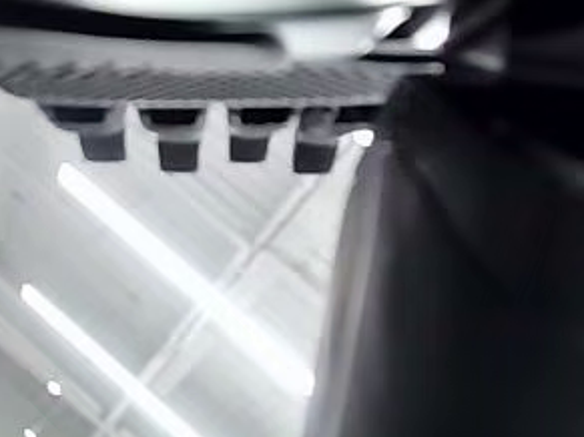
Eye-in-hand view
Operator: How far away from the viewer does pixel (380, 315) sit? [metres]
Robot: 0.060 m
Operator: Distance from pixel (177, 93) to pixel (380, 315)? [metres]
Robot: 0.041 m
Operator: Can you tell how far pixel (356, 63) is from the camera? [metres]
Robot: 0.077 m
